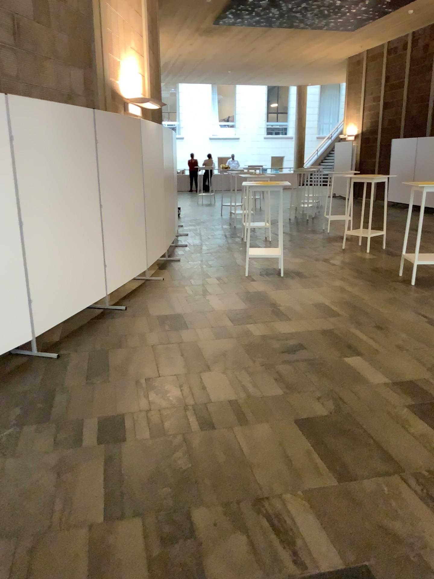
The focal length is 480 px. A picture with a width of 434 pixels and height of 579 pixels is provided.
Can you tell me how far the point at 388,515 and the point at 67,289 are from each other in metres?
3.13

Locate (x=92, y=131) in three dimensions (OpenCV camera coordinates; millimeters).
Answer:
(-1168, -1460, 4480)

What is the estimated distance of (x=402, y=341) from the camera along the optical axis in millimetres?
4020

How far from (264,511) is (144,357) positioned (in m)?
1.87

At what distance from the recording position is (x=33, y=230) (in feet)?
12.0

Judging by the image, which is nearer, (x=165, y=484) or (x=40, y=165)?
(x=165, y=484)

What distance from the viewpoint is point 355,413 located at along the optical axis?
2.90 metres

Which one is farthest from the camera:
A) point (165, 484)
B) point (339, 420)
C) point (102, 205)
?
point (102, 205)

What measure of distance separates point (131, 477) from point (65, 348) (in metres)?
1.84

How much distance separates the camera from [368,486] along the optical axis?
2.27 metres

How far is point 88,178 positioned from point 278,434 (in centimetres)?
298

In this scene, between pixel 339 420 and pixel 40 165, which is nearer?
pixel 339 420

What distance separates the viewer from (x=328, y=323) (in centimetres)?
447

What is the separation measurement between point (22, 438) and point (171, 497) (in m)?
1.02

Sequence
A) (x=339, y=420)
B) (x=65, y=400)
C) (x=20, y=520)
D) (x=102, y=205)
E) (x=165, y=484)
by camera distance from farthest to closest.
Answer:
(x=102, y=205) → (x=65, y=400) → (x=339, y=420) → (x=165, y=484) → (x=20, y=520)

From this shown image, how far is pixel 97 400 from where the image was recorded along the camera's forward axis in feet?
10.2

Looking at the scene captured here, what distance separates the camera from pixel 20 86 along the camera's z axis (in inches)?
147

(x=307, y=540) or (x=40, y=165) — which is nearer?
(x=307, y=540)

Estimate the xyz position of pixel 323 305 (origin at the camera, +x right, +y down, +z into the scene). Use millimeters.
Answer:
(1091, 182, 4973)

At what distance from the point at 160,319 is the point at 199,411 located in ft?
5.94

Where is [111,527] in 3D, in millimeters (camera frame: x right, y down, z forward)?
(-454, 1012, 2033)

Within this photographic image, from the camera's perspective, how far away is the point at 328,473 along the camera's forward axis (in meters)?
2.37

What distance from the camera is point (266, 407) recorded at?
3.00 m
